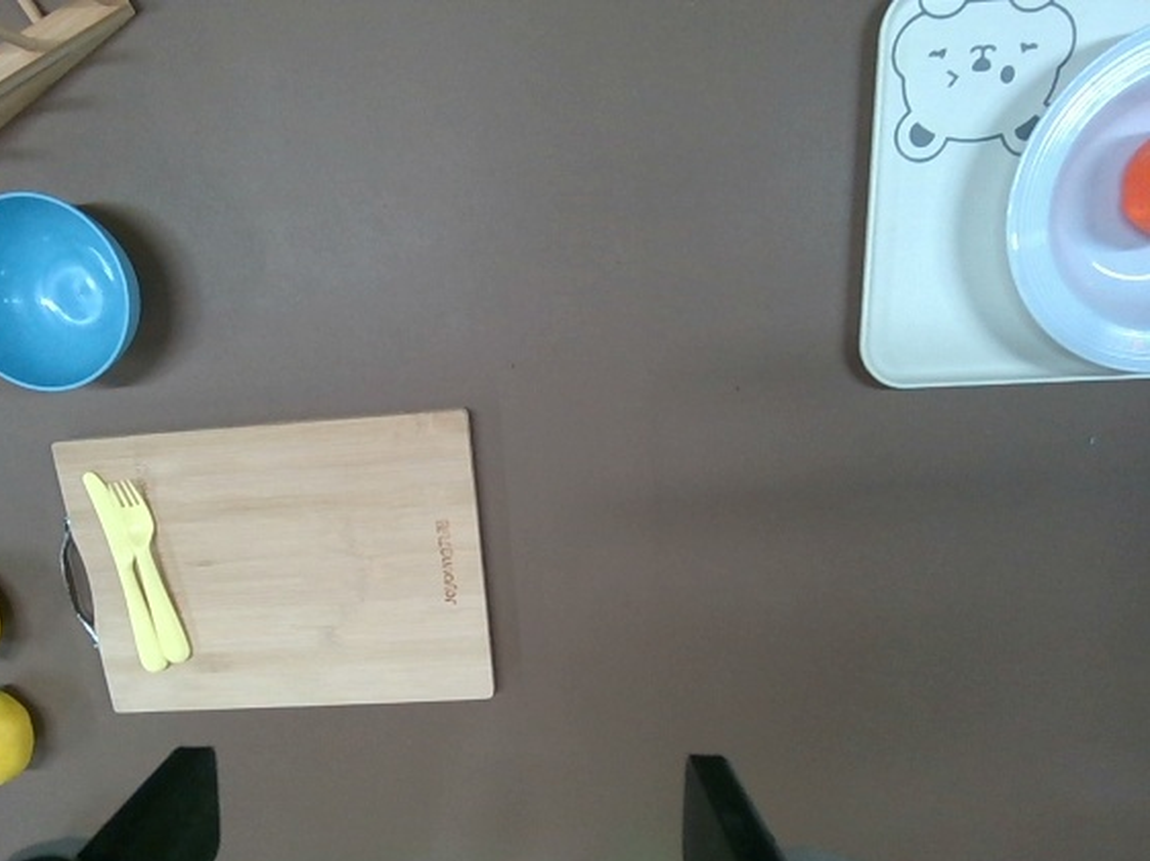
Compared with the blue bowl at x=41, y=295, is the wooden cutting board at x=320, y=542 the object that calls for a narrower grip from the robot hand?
no

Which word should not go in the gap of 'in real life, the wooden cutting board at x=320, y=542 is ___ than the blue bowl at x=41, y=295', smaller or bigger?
smaller

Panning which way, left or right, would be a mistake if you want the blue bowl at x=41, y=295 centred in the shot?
right

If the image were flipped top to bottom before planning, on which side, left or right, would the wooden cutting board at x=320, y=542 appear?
left

